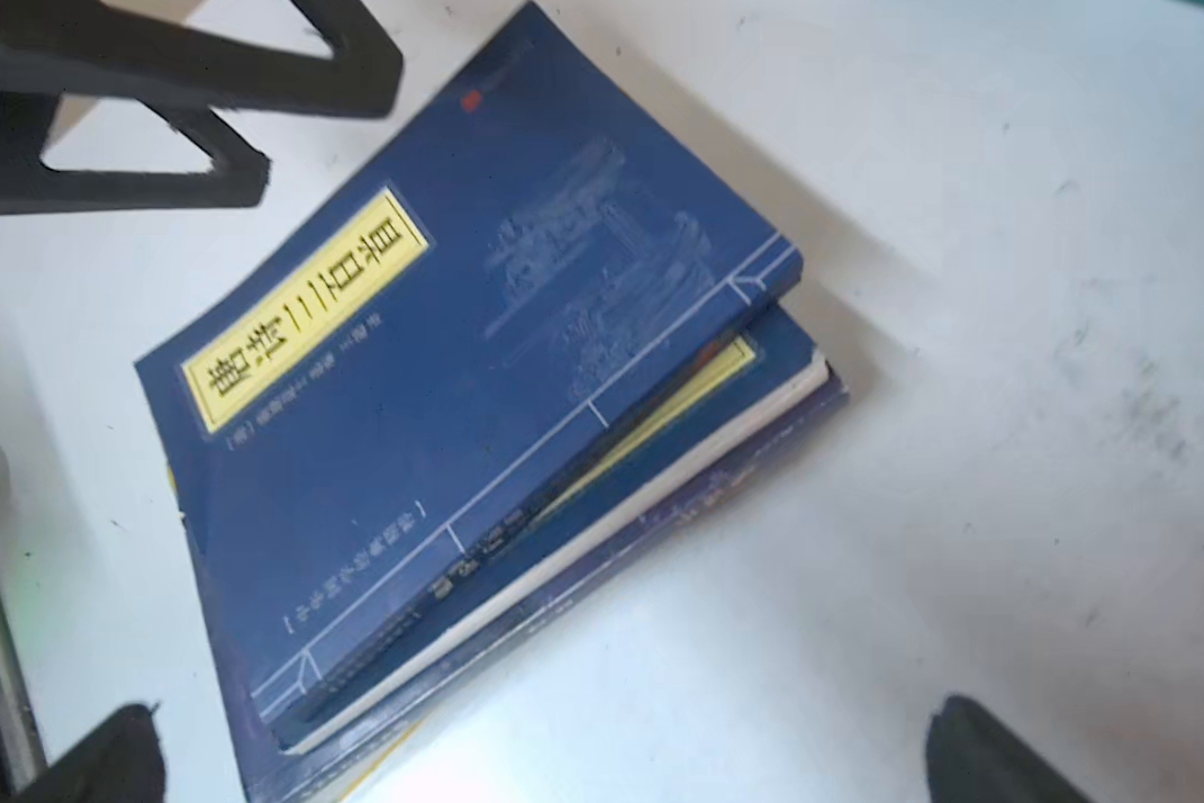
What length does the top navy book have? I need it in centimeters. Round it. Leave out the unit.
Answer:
19
